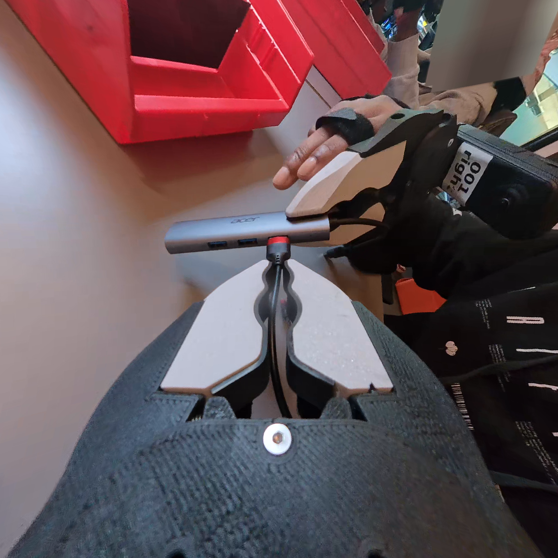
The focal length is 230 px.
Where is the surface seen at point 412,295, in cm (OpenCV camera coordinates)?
(99.8, 12.5, 174.6)

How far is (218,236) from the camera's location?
0.485ft

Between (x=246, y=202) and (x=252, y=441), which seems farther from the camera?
(x=246, y=202)

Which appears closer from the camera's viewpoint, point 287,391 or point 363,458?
point 363,458

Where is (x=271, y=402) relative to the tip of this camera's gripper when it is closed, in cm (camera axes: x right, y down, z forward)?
(-0.7, 11.6, 5.8)

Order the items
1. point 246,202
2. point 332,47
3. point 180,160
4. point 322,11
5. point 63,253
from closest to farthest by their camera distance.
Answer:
1. point 63,253
2. point 180,160
3. point 246,202
4. point 322,11
5. point 332,47

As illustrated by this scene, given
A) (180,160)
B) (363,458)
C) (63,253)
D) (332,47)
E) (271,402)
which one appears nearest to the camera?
(363,458)

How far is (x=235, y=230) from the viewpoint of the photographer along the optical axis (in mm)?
147

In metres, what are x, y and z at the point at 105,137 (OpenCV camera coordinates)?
(-0.142, -0.116, 0.191)

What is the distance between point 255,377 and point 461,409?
0.325m

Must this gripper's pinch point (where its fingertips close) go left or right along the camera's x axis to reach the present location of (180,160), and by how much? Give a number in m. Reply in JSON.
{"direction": "left", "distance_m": 0.096}

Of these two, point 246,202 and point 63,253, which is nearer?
point 63,253

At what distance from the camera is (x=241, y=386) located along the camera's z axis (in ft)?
0.224

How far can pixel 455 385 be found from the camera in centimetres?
28.7

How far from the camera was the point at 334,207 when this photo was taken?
17.5cm

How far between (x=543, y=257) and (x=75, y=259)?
51.7 cm

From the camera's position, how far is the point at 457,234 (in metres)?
0.386

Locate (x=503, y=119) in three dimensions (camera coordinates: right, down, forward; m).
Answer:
(0.728, -0.518, 0.760)

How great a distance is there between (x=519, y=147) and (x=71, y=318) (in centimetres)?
31.2

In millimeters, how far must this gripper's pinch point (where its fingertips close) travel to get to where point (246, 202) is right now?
148

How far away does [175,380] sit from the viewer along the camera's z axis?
6.5cm

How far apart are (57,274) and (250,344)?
0.147 m

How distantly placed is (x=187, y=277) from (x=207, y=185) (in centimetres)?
10.4

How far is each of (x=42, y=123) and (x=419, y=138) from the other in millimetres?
265

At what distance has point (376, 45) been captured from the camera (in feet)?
1.998

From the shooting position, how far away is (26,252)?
0.139 metres

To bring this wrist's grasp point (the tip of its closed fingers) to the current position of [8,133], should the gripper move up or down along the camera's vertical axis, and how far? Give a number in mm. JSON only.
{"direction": "up", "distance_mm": 86}
